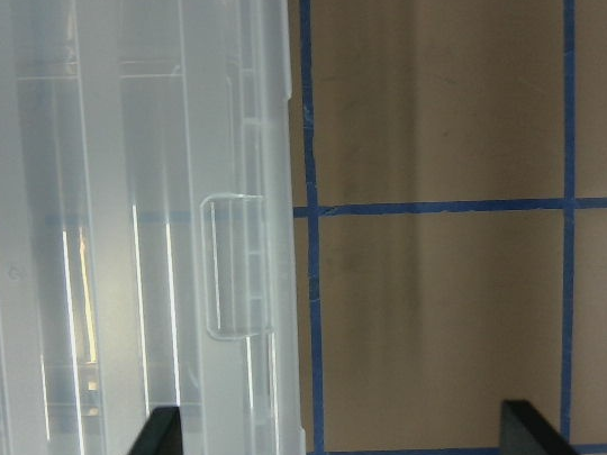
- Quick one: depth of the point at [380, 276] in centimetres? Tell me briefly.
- Estimated at 49.2 cm.
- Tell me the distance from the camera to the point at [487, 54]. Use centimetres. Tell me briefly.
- Around 47.2 cm.
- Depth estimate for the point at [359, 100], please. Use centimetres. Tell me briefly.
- Roughly 47.5 cm from the viewpoint.
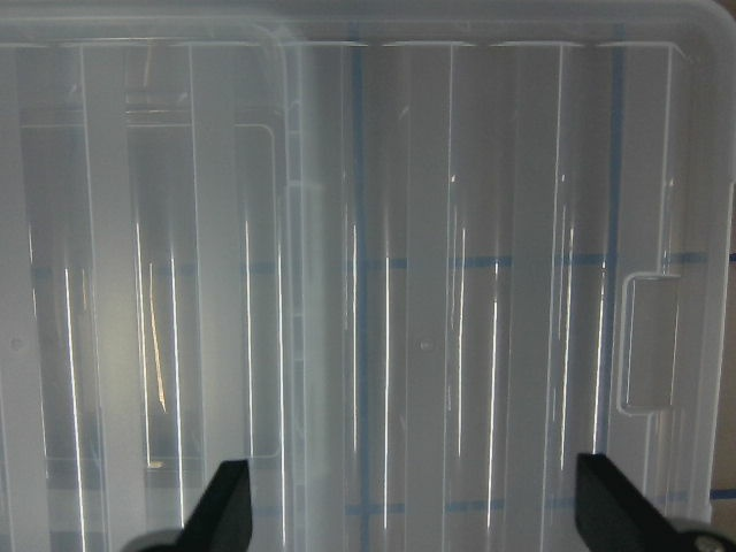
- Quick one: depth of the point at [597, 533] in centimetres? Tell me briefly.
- Estimated at 13.2 cm.
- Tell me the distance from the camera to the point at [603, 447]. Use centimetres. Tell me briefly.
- Around 29.7 cm.
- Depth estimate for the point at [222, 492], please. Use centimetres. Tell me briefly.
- Roughly 12.6 cm from the viewpoint.
